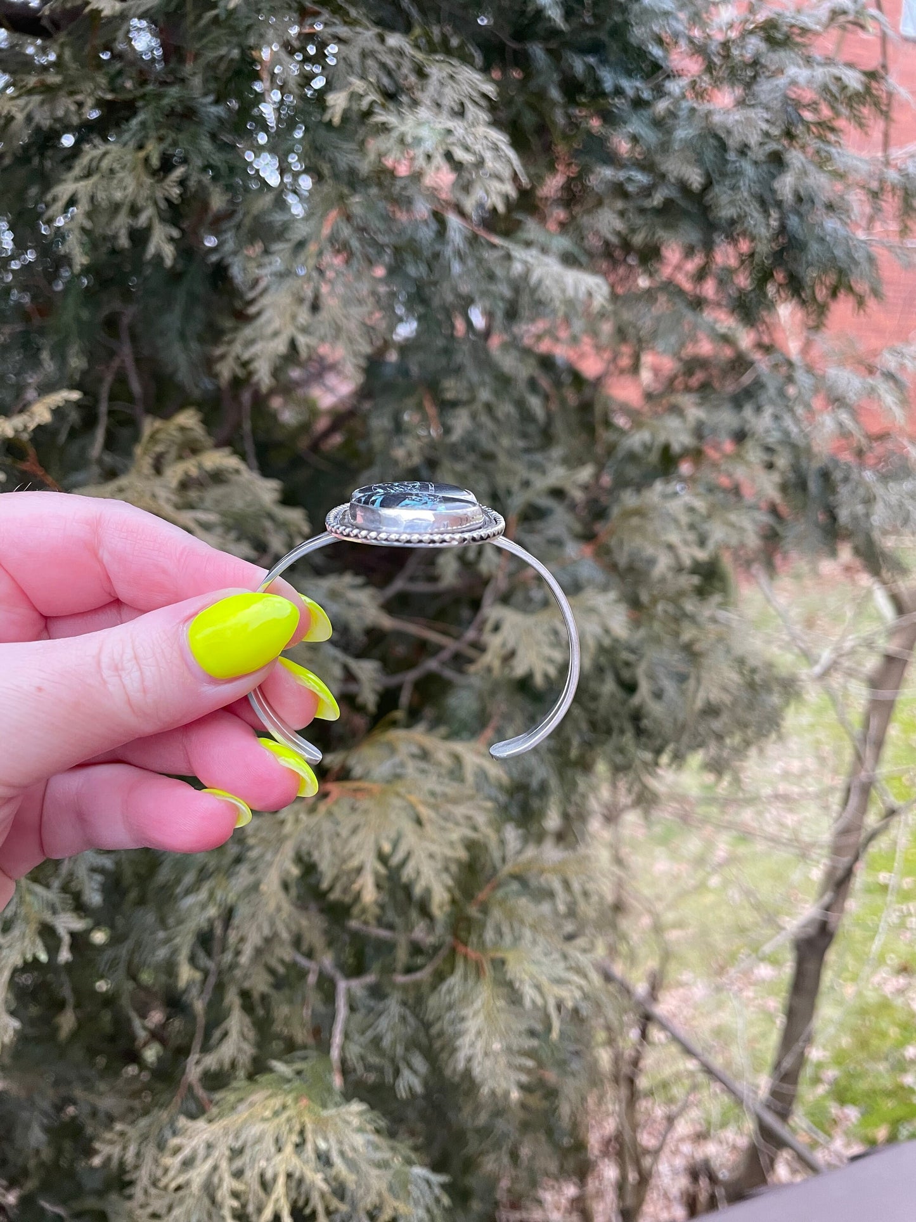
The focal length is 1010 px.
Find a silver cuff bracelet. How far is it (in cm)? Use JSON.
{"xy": [424, 531], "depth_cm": 18.8}
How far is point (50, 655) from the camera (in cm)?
19.2
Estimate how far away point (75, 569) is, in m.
0.247
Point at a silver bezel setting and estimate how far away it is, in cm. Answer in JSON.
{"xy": [416, 536], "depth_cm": 18.6}
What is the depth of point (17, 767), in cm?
19.7
